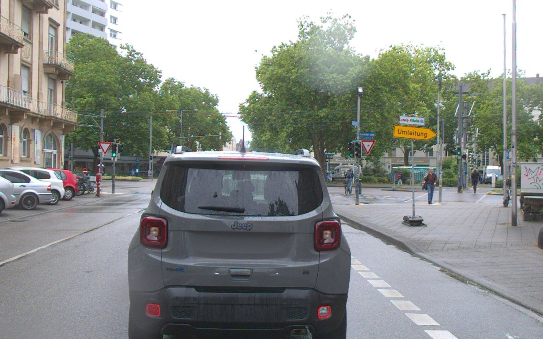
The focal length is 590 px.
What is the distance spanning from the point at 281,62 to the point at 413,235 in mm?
60483

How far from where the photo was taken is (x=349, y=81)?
6883 cm

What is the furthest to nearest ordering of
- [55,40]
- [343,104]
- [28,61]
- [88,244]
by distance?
[343,104] → [55,40] → [28,61] → [88,244]

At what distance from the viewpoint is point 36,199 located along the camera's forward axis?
22.4 m

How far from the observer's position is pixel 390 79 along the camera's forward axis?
7191 cm

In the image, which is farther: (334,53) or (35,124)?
(334,53)

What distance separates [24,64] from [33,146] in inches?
204

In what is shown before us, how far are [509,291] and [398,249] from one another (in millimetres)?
4590

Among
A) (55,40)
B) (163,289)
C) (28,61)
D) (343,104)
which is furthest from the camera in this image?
(343,104)

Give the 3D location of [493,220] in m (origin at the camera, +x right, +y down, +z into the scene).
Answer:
(6.46, 1.43, 17.07)

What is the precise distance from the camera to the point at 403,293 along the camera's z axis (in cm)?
761

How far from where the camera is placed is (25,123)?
37.4 meters

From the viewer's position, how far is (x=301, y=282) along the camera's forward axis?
14.1 ft

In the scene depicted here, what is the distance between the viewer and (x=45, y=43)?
41302mm

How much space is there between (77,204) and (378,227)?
1618 cm

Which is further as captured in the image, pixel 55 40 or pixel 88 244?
pixel 55 40

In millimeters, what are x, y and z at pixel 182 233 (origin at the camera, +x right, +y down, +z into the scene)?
(-648, 448, 4314)

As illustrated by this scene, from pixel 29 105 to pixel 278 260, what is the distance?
37.9 metres

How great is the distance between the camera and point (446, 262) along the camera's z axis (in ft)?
33.8

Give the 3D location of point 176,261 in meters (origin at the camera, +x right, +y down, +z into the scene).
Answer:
(-0.70, 0.65, 4.30)

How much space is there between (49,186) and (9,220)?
14.2 ft

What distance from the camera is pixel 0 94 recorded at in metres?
33.8

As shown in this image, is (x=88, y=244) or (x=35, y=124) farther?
(x=35, y=124)
